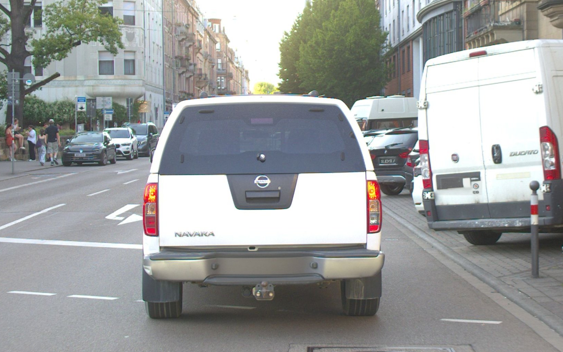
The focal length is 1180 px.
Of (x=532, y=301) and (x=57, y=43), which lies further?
(x=57, y=43)

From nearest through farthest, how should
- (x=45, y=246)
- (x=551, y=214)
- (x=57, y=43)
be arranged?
(x=551, y=214) → (x=45, y=246) → (x=57, y=43)

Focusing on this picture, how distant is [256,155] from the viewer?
966 centimetres

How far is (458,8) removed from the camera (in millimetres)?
56394

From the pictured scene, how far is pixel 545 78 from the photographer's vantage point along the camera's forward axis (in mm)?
13189

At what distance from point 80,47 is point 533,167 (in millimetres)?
60053

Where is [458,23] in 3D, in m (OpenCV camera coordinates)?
(8.57, -7.34, 56.98)

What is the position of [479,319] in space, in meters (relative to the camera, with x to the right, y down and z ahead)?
(1.55, 1.12, 9.25)

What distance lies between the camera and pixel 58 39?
69.7 metres

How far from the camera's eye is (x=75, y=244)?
51.7ft

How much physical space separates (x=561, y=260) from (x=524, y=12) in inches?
1180

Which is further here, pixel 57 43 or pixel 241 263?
pixel 57 43

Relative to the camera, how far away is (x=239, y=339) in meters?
8.51

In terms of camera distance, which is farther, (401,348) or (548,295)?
(548,295)

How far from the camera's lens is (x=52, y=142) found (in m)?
48.6

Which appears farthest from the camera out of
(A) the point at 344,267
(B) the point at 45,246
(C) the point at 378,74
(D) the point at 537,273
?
(C) the point at 378,74

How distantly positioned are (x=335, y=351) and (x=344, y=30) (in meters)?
72.1

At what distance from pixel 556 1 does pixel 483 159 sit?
20.5 metres

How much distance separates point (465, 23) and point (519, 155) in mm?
43529

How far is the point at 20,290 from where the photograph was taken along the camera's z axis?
11.2m

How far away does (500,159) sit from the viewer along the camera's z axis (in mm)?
13714

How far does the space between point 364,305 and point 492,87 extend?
562 cm

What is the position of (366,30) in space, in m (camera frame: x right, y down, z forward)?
(5.70, -9.71, 78.89)
